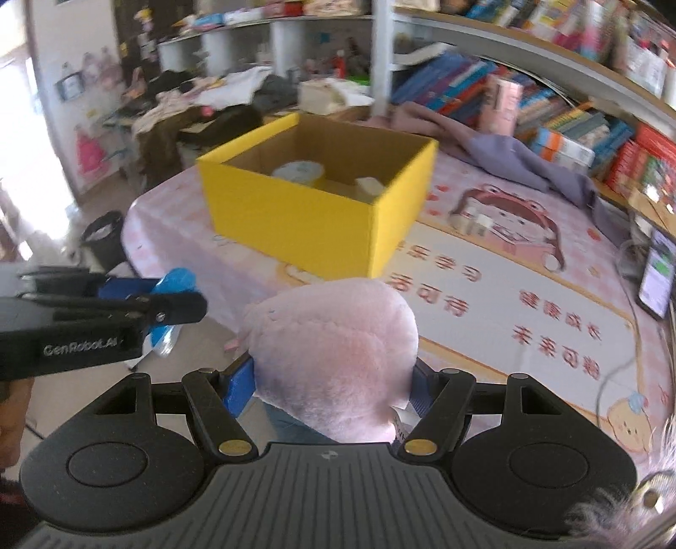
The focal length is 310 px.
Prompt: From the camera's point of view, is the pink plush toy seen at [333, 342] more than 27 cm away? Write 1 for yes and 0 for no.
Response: 0

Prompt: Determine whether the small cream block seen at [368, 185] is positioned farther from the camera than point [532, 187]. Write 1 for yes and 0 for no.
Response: 0

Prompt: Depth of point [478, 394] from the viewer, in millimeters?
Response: Approximately 82 mm

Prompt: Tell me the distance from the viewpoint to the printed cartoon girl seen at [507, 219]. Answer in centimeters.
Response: Approximately 45.7 cm

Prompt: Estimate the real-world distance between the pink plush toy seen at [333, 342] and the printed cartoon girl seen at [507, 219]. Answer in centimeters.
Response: Approximately 47.2 cm

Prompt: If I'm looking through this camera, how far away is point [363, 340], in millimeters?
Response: Approximately 110 mm

